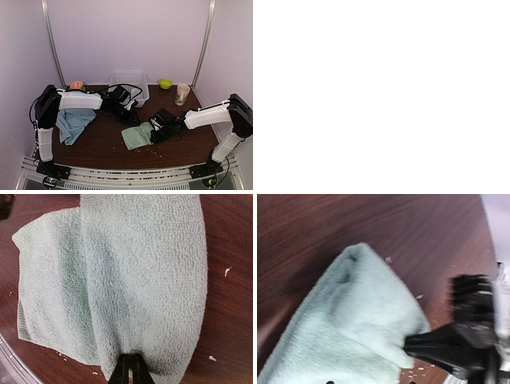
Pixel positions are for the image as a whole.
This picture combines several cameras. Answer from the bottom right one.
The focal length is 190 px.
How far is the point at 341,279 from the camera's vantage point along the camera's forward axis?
15.0 centimetres

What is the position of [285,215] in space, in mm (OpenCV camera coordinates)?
(-74, -57, 127)

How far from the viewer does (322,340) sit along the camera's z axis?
13.4 cm

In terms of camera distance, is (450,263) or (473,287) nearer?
(473,287)

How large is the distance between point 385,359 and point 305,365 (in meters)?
0.082

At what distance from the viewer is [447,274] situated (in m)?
0.286

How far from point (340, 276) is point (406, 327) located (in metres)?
0.085

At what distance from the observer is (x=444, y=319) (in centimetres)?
28.6

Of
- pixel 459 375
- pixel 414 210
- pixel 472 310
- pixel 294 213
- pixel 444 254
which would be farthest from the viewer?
pixel 444 254

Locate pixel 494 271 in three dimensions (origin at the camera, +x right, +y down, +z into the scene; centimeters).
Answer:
(31.5, -4.9, 48.0)

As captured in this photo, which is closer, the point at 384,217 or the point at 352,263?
the point at 352,263

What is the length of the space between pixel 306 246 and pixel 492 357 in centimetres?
18.0

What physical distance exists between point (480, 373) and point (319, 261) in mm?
174

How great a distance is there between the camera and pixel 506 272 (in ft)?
1.853

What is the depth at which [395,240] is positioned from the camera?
8.15 inches

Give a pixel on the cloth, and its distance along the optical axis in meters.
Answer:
(347,337), 0.146 meters

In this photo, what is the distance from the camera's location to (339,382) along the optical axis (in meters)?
0.141

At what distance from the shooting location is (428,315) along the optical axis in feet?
0.839
